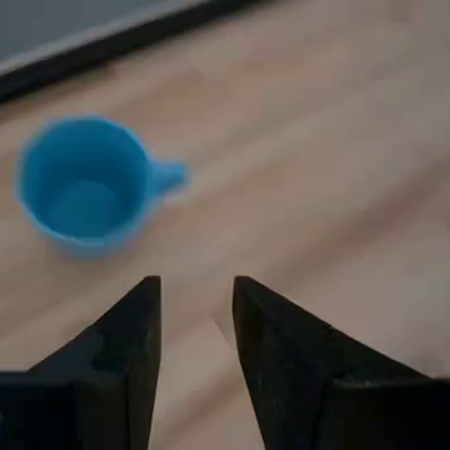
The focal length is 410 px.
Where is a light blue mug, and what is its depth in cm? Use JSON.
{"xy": [93, 186], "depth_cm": 34.9}
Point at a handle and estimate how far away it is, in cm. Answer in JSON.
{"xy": [170, 173], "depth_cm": 28.6}
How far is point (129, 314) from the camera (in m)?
0.081
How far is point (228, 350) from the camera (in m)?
0.344
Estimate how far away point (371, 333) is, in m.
0.371
